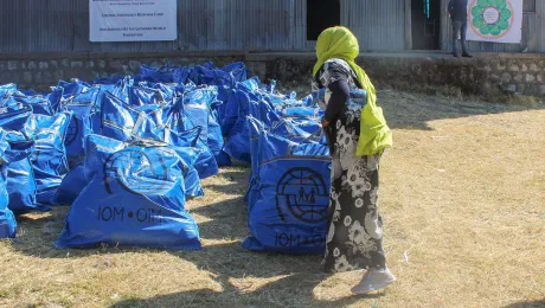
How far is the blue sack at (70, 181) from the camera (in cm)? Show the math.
Endpoints: (84, 165), (54, 204)
True size ≈ 39.4 cm
Size in pixels = √((84 - 54)² + (204 - 165)²) = 49 px
Focal length ≈ 670 px
Depth = focal length · true size / size in pixels = 670 · 39.4 / 49 = 538.7 cm
